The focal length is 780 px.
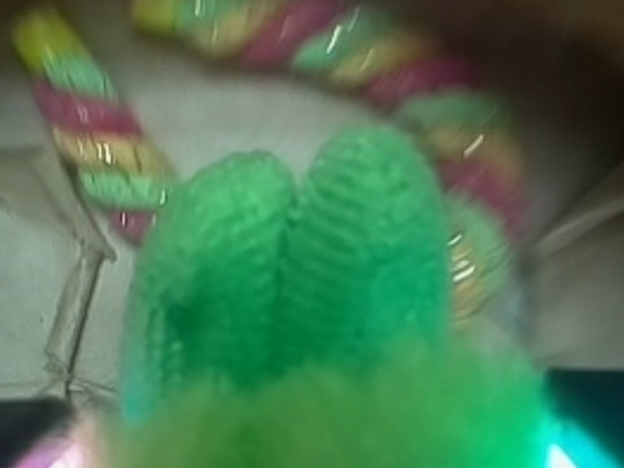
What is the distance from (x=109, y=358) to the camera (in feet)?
0.578

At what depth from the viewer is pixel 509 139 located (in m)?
0.187

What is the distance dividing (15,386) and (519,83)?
0.139 meters

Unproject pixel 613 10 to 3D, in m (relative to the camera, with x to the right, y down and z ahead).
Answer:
(0.053, -0.039, 0.135)

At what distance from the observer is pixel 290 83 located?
0.602ft

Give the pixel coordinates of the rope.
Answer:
[262, 48]

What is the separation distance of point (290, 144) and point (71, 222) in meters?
0.054

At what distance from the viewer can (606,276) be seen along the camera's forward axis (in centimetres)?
19.3

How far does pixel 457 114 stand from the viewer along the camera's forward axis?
182 mm

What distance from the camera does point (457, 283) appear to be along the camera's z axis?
18.0cm

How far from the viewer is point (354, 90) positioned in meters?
0.182

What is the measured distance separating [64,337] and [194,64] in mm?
69

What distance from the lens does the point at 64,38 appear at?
165mm

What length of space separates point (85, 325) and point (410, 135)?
8.7 cm

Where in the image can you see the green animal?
(302, 377)

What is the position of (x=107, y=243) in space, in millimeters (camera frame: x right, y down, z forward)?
(-46, 2, 175)
